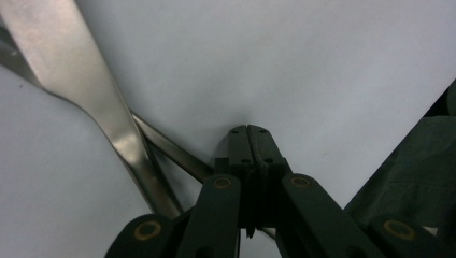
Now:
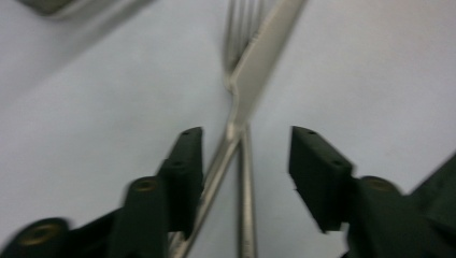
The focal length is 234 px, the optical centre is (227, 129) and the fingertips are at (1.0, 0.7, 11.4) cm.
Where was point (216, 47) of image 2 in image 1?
out of view
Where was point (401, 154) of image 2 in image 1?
[342, 150]
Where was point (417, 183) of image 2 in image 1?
[364, 183]
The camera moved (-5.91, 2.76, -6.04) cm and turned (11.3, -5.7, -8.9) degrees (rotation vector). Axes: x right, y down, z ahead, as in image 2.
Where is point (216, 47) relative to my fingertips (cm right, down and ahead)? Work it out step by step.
Match in image 1: out of view, so can't triangulate
Depth ≈ 15.2 cm
Right of the camera = (x - centre x) * depth / focal length = (216 - 227) * 15.2 / 234 = -0.7 cm
Down from the camera = (y - centre y) * depth / focal length = (47 - 129) * 15.2 / 234 = -5.3 cm
Offset = (right, down, depth) - fingertips = (-0.7, -5.3, 15.2) - (1.0, 0.7, 11.4) = (-1.7, -6.0, 3.8) cm
Between the fingers? no
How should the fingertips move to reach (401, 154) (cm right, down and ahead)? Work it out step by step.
Match in image 1: (342, 150)
Lens distortion: small
Corrected for the turn = (342, 150) rotated by (-11.3, 5.7, 8.9) degrees = (370, 222)
Parallax in y = 222 - 154 = 68 px
Pixels from centre = 222 - 129 = 93 px
Depth = (focal length * move down - pixels from centre * move ahead) / parallax = (234 * 2.76 - 93 * (-6.04)) / 68 = (645.84 - (-561.72)) / 68 = 1207.56 / 68 = 17.8 cm
Right of the camera ≈ 13.4 cm
Down from the camera ≈ 1.9 cm
Offset = (right, down, depth) - fingertips = (13.4, 1.9, 17.8) - (1.0, 0.7, 11.4) = (12.4, 1.2, 6.4) cm
Between the fingers? no
